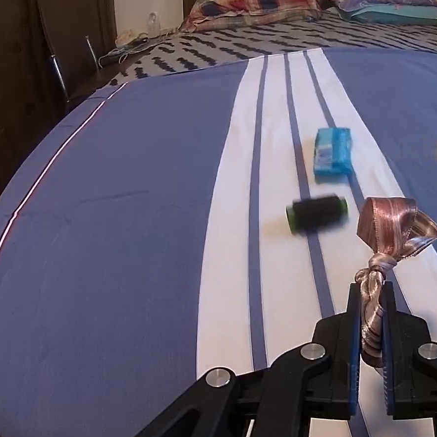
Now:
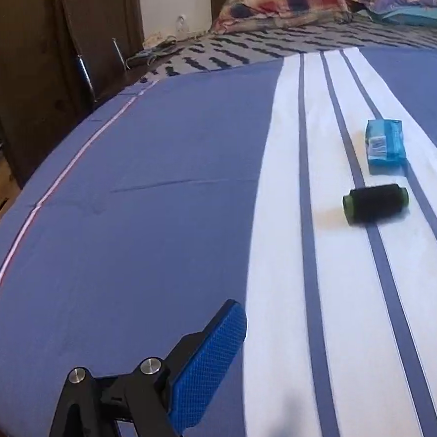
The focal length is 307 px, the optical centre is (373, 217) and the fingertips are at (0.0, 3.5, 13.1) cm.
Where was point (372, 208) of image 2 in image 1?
[312, 218]
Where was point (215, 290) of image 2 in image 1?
[170, 300]
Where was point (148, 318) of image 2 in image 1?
[114, 327]
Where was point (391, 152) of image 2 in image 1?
[336, 162]
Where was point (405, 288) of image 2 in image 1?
[339, 297]
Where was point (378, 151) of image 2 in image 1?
[323, 161]
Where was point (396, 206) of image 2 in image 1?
[335, 216]
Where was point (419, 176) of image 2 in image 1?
[362, 185]
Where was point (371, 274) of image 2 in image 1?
[309, 283]
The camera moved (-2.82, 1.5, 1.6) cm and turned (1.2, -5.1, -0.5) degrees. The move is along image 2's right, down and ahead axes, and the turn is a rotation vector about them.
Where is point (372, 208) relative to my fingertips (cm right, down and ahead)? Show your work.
Match in image 1: (312, 218)
Lens distortion: small
Without the rotation = (312, 218) rotated by (-1.2, 5.1, 0.5) degrees = (340, 224)
Shift in x = 340 - 372 = -32 px
Pixels from centre = 340 - 373 = -33 px
Depth = (focal length * move right - pixels from centre * move ahead) / shift = (307 * (-2.82) - (-33) * 1.6) / (-32) = (-865.74 - (-52.8)) / (-32) = -812.94 / (-32) = 25.4 cm
Right of the camera = (x - centre x) * depth / focal length = (372 - 373) * 25.4 / 307 = -0.1 cm
Down from the camera = (y - centre y) * depth / focal length = (208 - 217) * 25.4 / 307 = -0.7 cm
Offset = (right, down, depth) - fingertips = (-0.1, -0.7, 25.4) - (0.0, 3.5, 13.1) = (-0.1, -4.2, 12.3) cm
If I closed now, would that point be between the fingertips? no
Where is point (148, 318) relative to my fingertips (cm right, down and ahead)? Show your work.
Match in image 1: (114, 327)
Lens distortion: too large to triangulate
Depth by eye ≈ 17.2 cm
Right of the camera ≈ -16.6 cm
Down from the camera ≈ 7.5 cm
Offset = (right, down, depth) - fingertips = (-16.6, 7.5, 17.2) - (0.0, 3.5, 13.1) = (-16.6, 4.0, 4.1) cm
If I closed now, would that point be between the fingertips? no
